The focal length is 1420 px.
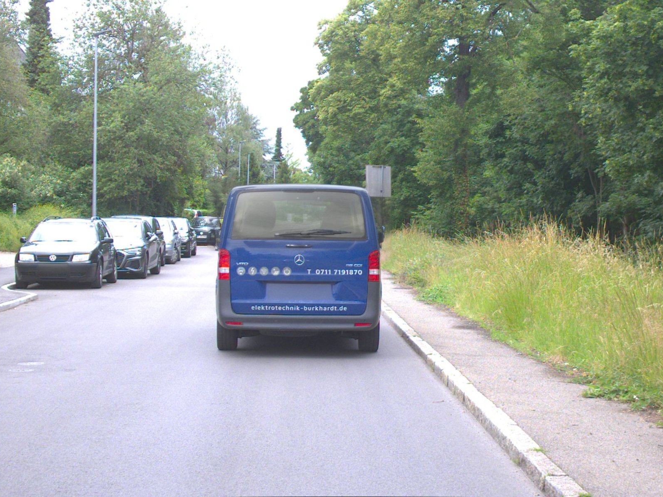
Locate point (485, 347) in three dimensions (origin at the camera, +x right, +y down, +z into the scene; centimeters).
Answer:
(184, 117, 1692)

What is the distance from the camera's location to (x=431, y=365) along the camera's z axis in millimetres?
15262

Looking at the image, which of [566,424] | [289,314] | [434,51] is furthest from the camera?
[434,51]

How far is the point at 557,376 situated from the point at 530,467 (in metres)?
5.16

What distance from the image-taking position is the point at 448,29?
45825 millimetres

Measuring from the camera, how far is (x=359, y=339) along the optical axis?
15.9m

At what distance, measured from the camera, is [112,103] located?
7250 cm

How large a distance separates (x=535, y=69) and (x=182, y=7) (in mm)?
26670

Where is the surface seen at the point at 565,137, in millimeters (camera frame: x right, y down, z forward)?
(8569, -4036, 52018)

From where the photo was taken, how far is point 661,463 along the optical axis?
8672mm

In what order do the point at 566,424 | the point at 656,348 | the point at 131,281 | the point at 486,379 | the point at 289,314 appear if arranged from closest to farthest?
the point at 566,424, the point at 656,348, the point at 486,379, the point at 289,314, the point at 131,281

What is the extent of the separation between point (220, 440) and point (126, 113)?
2438 inches

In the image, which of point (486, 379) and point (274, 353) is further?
point (274, 353)

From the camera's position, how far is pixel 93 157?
72459mm

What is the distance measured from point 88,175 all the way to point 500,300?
4986 centimetres

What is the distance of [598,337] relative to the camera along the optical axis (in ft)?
47.4

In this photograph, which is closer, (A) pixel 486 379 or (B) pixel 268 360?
(A) pixel 486 379

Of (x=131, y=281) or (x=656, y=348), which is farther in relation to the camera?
(x=131, y=281)

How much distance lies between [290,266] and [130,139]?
61.5 metres

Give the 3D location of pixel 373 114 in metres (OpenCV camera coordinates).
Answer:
(2.27, -7.25, 77.44)

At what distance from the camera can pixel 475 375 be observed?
13.4 m

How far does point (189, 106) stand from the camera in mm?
74773

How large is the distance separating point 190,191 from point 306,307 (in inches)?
2418
